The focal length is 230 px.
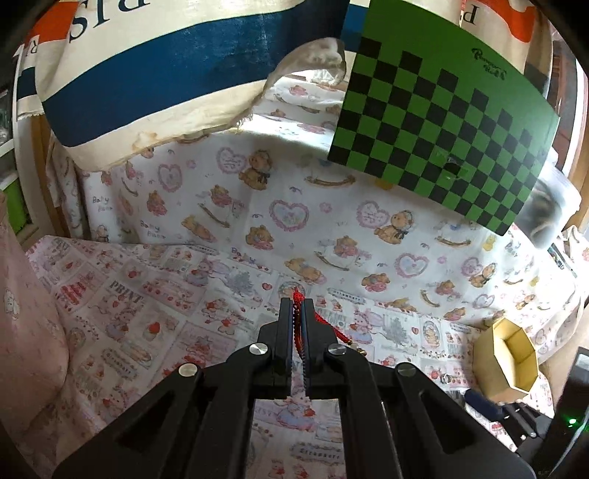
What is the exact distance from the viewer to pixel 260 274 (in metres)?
0.241

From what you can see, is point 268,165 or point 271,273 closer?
point 268,165

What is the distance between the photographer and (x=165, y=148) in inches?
7.20

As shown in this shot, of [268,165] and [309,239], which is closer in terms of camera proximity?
[268,165]

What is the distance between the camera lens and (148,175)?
0.204m

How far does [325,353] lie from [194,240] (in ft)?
0.738

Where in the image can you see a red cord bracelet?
(324, 321)

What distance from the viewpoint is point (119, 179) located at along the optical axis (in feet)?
0.729

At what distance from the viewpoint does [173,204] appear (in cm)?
22.2

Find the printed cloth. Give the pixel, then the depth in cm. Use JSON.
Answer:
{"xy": [155, 313], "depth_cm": 17.6}

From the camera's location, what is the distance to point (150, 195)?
218 mm

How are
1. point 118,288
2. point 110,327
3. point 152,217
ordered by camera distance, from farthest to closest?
point 152,217 > point 118,288 > point 110,327

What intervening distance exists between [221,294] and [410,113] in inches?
8.48

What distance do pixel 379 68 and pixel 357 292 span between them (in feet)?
0.703

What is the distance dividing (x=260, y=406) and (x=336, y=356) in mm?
110

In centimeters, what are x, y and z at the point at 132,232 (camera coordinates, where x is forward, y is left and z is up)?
(26.2, 22.7, 2.0)

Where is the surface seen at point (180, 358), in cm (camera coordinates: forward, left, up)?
(15.1, 9.1, -9.1)

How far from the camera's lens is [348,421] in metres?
0.043

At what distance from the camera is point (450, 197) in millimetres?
135
